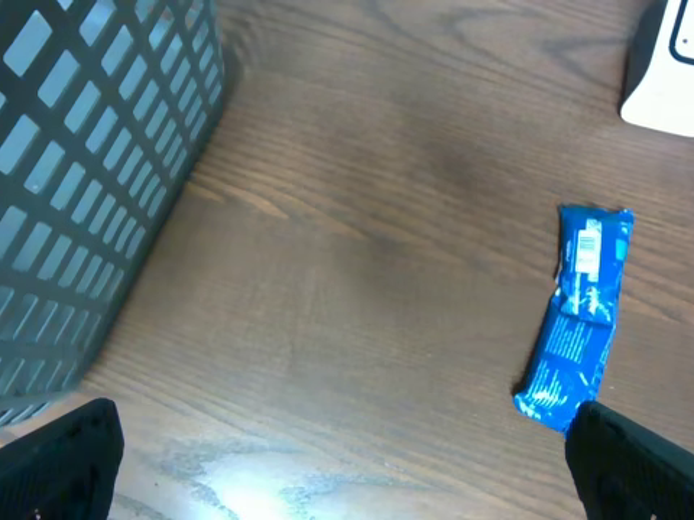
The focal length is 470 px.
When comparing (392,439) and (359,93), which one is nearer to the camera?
(392,439)

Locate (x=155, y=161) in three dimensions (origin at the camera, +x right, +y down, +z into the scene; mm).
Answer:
(-137, -71, 333)

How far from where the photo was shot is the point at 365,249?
0.41 metres

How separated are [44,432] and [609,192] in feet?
1.54

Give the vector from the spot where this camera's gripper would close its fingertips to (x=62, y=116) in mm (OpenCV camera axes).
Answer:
(-134, -103, 126)

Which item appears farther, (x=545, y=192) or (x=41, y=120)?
(x=545, y=192)

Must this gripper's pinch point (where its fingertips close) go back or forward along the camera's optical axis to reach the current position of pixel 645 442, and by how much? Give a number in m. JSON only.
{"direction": "back", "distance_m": 0.020}

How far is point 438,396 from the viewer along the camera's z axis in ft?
1.26

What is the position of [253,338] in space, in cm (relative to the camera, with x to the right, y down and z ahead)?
(-7.8, 6.6, 39.3)

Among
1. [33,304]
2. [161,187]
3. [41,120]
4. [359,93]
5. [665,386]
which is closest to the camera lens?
[41,120]

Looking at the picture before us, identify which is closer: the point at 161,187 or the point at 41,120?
the point at 41,120

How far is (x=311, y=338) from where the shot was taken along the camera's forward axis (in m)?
0.39

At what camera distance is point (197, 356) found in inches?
15.29

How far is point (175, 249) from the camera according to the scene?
412 mm

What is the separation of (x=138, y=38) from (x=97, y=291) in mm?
173

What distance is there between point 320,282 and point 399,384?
10.8 centimetres

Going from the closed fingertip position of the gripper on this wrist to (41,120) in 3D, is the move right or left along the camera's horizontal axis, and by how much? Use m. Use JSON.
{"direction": "left", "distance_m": 0.136}

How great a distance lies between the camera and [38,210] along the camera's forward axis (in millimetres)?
230

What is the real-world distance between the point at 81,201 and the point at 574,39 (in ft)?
1.57

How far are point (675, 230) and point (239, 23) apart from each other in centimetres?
46.4

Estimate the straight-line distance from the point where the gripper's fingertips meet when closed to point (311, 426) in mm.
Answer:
299

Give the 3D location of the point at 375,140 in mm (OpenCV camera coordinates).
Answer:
(26, -112, 443)

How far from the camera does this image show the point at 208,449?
1.213 ft

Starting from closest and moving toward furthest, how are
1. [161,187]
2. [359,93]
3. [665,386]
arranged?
[161,187] → [665,386] → [359,93]

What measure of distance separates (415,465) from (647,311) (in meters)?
0.24

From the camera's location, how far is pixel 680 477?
0.07 m

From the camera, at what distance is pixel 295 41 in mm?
471
